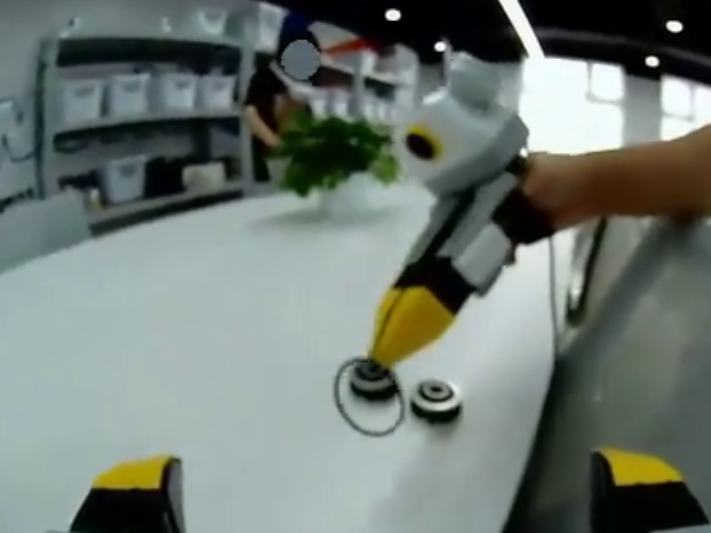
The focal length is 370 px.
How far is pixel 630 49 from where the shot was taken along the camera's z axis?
10.813ft

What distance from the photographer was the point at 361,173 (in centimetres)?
93.6

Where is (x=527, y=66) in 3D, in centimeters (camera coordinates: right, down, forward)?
(238.7, -292.0, 429.1)

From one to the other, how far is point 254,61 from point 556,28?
358.9 centimetres

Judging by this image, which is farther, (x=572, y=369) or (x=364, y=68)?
(x=364, y=68)

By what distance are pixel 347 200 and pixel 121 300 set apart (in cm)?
62.1

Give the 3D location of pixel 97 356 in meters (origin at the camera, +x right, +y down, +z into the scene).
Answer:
(-0.304, 0.098, 0.344)

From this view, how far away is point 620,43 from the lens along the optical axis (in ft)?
9.662

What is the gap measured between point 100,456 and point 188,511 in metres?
0.100

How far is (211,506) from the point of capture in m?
0.187

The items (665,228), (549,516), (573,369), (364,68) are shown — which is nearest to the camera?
(549,516)

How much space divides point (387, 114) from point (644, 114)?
3.494 metres

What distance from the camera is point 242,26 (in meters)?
2.257

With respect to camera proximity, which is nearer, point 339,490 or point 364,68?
point 339,490

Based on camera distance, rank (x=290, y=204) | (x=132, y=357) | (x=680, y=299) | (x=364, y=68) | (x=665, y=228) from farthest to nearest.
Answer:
1. (x=364, y=68)
2. (x=290, y=204)
3. (x=132, y=357)
4. (x=665, y=228)
5. (x=680, y=299)

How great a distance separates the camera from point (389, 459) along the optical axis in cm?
23.2

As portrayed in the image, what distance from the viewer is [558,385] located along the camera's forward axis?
319 millimetres

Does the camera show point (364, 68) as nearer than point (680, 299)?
No

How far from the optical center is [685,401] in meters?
0.138

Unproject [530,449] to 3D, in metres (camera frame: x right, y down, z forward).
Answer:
(0.130, 0.136, 0.228)

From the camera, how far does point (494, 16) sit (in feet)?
12.490

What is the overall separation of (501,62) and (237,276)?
544.7 cm

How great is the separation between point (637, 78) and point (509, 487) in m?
5.565
